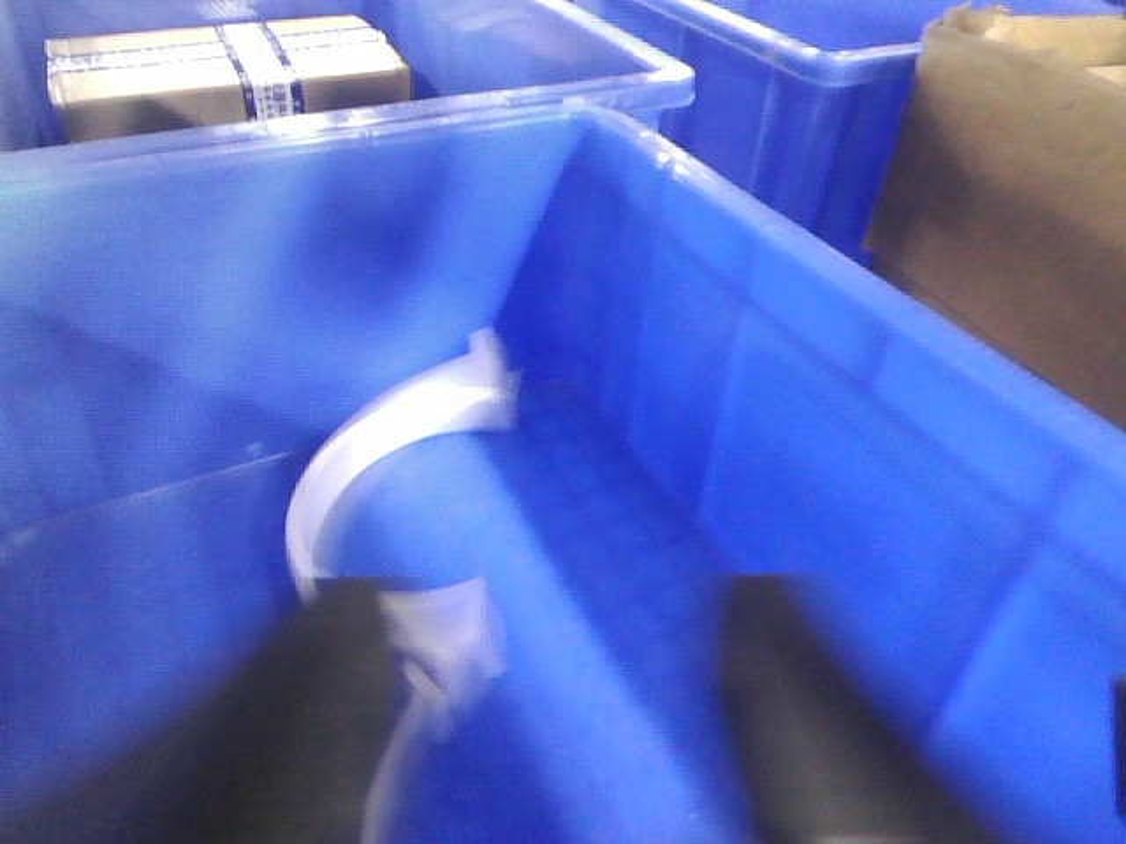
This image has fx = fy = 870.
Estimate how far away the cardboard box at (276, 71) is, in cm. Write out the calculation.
True size ≈ 25.8 cm
Opposite edges: (50, 91), (402, 60)
Size in the image = √((402 - 50)² + (91 - 60)²) = 353 px
Depth = focal length · true size / size in the image = 870 · 25.8 / 353 = 63.6 cm
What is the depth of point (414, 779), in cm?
31.4
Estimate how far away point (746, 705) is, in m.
0.089
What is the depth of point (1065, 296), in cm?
45.2
